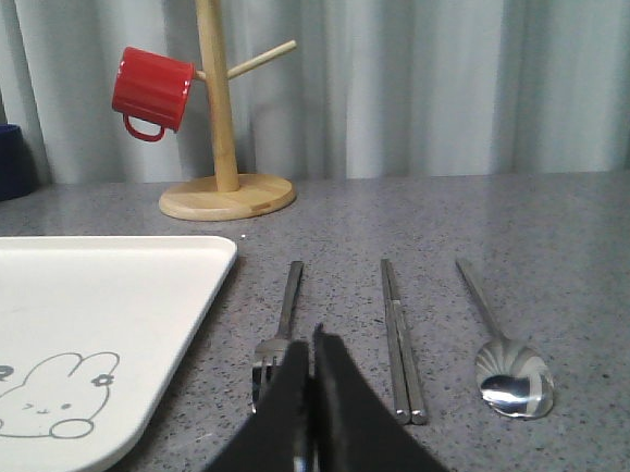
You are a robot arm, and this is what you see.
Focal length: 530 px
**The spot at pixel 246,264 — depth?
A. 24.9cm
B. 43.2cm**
B

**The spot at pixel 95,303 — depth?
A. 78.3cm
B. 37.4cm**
B

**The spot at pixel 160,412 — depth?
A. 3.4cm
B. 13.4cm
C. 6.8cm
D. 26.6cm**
D

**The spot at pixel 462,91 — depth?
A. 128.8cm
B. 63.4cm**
B

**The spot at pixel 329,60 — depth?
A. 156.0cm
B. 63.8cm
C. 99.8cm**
B

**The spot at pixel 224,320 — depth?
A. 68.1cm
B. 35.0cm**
B

